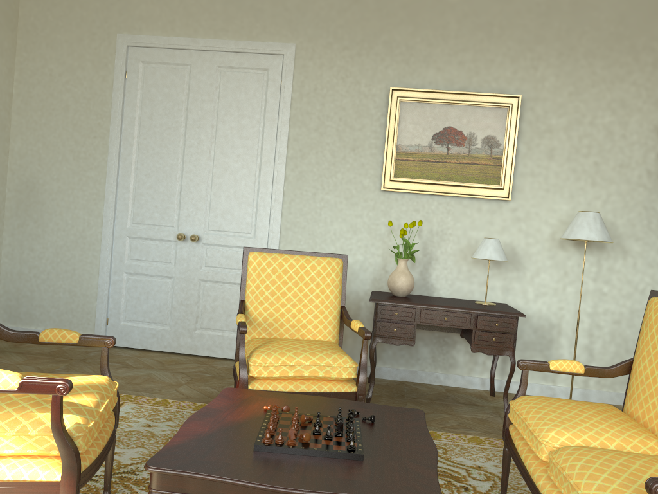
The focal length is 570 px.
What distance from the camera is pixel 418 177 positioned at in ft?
16.0

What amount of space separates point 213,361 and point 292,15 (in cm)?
310

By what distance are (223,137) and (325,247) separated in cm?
133

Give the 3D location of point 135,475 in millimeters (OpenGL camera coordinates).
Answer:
(-910, -1074, -2686)

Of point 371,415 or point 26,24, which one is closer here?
point 371,415

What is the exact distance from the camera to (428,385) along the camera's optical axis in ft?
15.8

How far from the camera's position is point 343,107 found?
194 inches

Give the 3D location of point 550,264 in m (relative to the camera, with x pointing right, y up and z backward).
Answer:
(1.86, -0.14, -4.78)

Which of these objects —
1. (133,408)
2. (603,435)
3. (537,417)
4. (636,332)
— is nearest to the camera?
(603,435)

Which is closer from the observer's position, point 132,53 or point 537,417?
point 537,417

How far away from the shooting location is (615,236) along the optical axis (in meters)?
4.72

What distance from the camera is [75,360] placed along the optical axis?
465 centimetres

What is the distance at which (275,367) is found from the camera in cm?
296

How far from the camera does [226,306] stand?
5079 millimetres

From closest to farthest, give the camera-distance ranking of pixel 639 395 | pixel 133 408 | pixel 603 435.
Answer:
pixel 603 435, pixel 639 395, pixel 133 408

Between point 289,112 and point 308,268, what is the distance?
1.94 meters

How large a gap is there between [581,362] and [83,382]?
4032mm

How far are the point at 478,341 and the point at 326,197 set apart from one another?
70.6 inches

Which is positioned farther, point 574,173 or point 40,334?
point 574,173

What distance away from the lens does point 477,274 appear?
4.84 m

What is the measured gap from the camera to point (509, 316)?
4058 mm

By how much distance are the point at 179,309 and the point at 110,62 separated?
90.5 inches

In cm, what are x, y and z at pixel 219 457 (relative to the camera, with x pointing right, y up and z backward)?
(-34, -66, -178)
